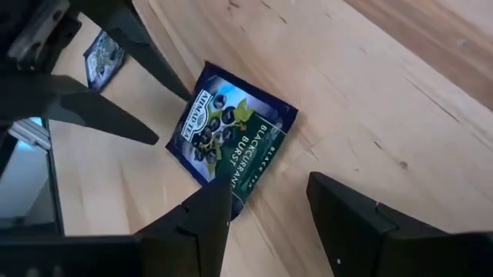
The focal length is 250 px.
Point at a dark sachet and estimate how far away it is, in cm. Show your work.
Pixel: (235, 123)
Edge pixels: (200, 184), (253, 86)
Span in pixels = sqrt((253 - 200)^2 + (184 - 86)^2) = 111 px
Physical span: about 6.0 cm
Depth = focal length * physical span / span in pixels = 250 * 6.0 / 111 = 13.5 cm
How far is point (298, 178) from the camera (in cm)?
11.0
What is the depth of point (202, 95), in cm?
14.5
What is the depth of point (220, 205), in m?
0.081
